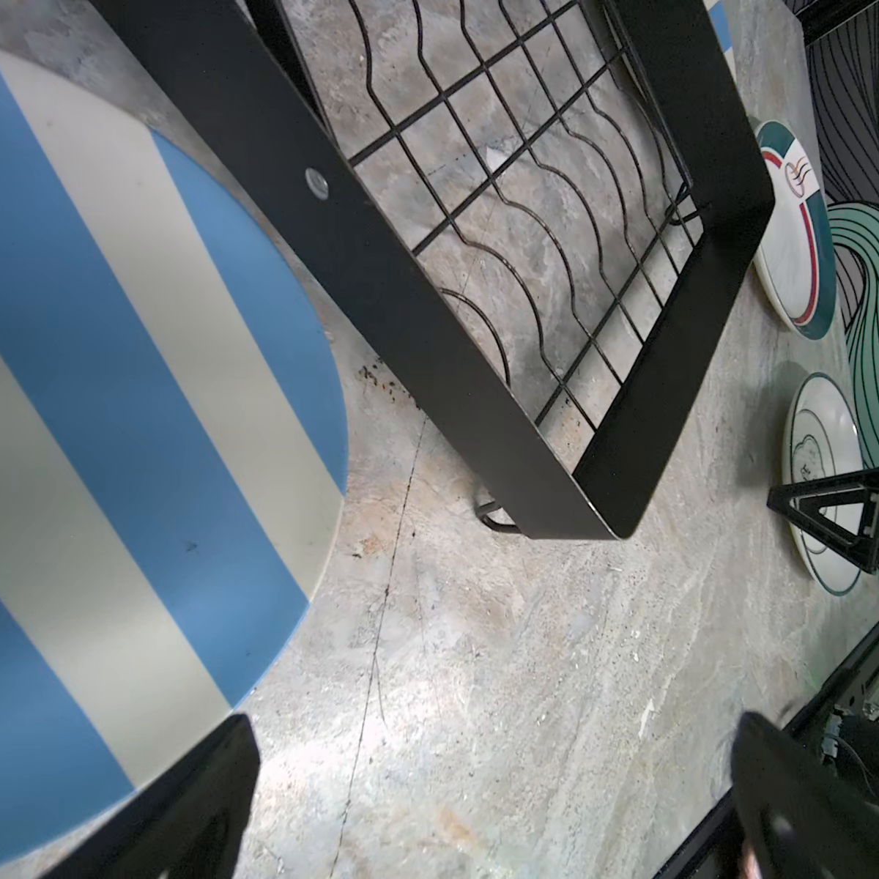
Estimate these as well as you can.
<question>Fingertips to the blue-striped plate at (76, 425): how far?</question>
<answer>14.4 centimeters</answer>
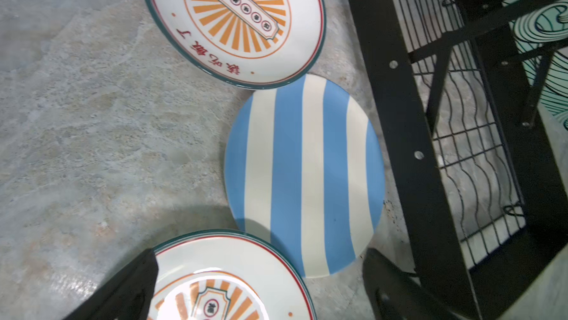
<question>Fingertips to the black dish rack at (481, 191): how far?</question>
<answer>40.7 centimeters</answer>
